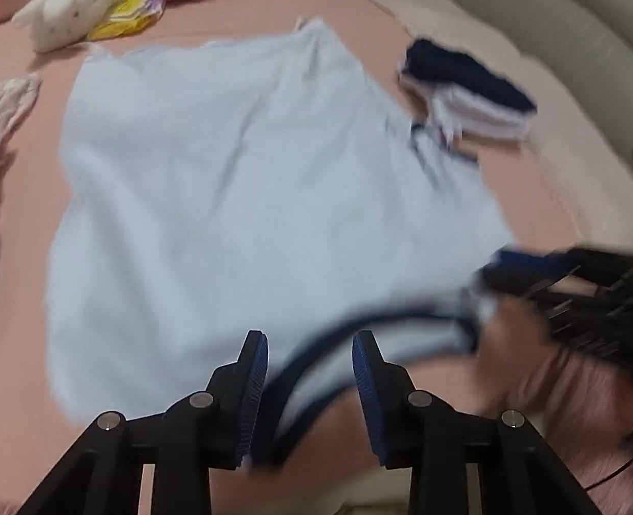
Query: Looking at this photo, what's the depth of the spot at column 281, row 511?
Result: 0.152 metres.
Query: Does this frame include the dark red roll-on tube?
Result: No.
Query: Is a pale blue shirt visible?
Result: Yes.
